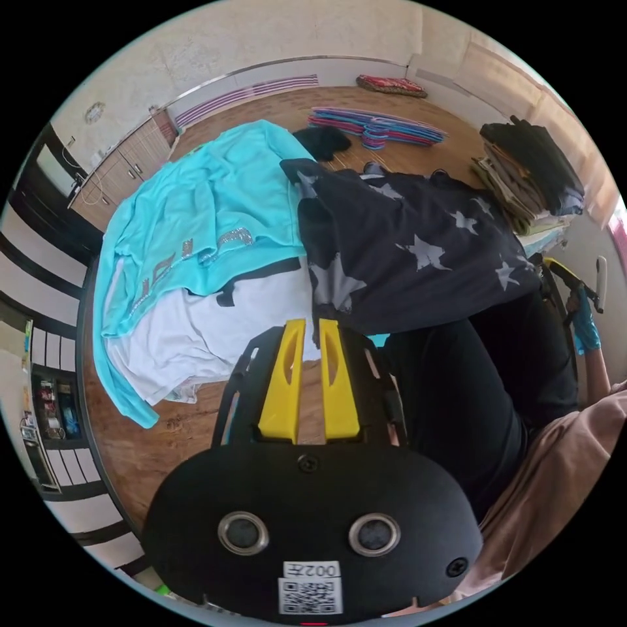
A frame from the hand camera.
> Which is the more distant of the surface at column 284, row 187 and the surface at column 176, row 449?
The surface at column 176, row 449
> the depth at the surface at column 164, row 216? A rough figure will do.
29 centimeters
> From the camera, how far is the surface at column 439, row 236? A rough figure will do.
25 centimeters
> What depth does the camera see the surface at column 351, row 268 at? A rough figure will do.
21 centimeters
> Tell me the distance from the viewpoint to the surface at column 451, row 275. A rough figure will do.
22 centimeters
> Estimate the distance that separates the surface at column 451, row 275 and the surface at column 439, row 236. A rough figure will do.
8 centimeters
